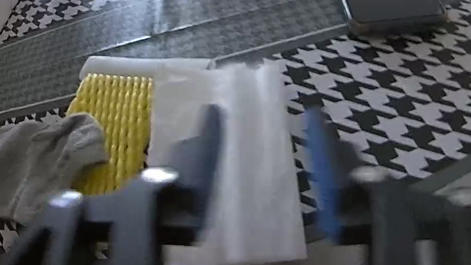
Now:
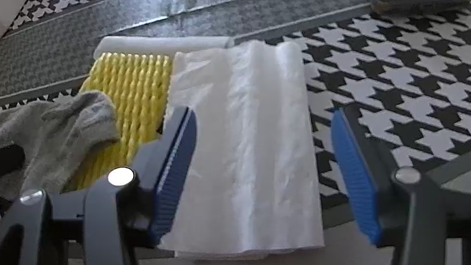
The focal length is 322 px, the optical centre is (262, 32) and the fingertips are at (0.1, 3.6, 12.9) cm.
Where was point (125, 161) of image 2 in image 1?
[114, 182]
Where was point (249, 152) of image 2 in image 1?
[232, 171]
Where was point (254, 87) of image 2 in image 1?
[236, 109]
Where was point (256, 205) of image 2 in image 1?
[240, 220]
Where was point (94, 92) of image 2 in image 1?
[81, 114]
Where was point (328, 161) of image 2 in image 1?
[307, 180]
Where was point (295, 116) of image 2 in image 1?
[276, 136]
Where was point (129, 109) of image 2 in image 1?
[116, 131]
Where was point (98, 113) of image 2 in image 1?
[87, 136]
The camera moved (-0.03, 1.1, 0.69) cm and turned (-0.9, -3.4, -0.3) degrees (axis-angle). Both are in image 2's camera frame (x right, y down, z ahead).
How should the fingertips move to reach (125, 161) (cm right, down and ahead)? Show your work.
Match in image 1: (114, 182)
Lens distortion: too large to triangulate
Depth ≈ 14.7 cm
Right of the camera ≈ -7.2 cm
Down from the camera ≈ 6.7 cm
From the fingertips = (right, down, depth) − fingertips = (-7.2, 6.7, 14.7) − (0.1, 3.6, 12.9) = (-7.3, 3.1, 1.8) cm
If I closed now, would that point be between the fingertips? no
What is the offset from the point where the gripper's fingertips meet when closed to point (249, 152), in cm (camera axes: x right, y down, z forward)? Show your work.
Match in image 1: (232, 171)
Lens distortion: too large to triangulate
Depth ≈ 13.7 cm
Right of the camera ≈ -0.6 cm
Down from the camera ≈ 5.4 cm
From the fingertips = (right, down, depth) − fingertips = (-0.6, 5.4, 13.7) − (0.1, 3.6, 12.9) = (-0.7, 1.8, 0.8) cm
If I closed now, would that point be between the fingertips? no
